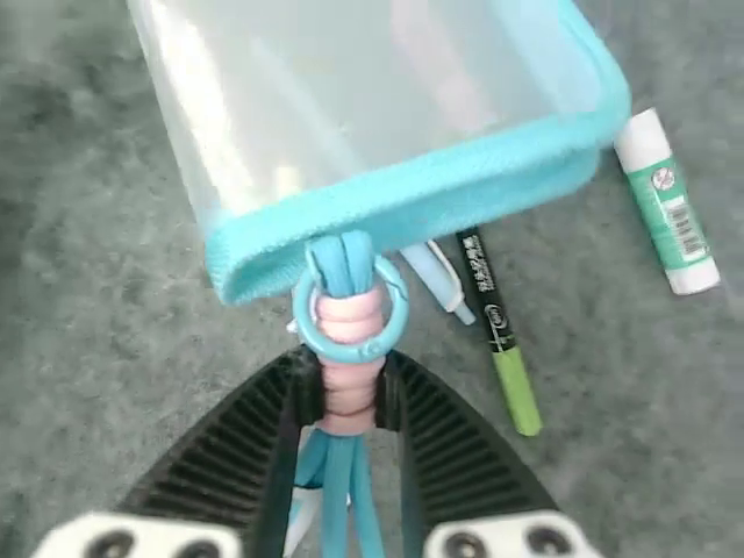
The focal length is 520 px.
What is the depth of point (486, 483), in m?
0.09
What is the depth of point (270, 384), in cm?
11.5
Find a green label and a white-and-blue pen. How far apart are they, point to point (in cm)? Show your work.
Green label: at (665, 202), depth ~ 23.6 cm
White-and-blue pen: at (436, 280), depth ~ 22.3 cm
Offset in the image plane ~ 10.9 cm
Depth offset = 23.6 - 22.3 = 1.3 cm
Total distance = sqrt(offset in the image plane**2 + depth offset**2) = sqrt(10.9**2 + 1.3**2) = 11.0 cm
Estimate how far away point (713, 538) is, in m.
0.25
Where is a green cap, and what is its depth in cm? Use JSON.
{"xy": [519, 393], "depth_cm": 23.0}
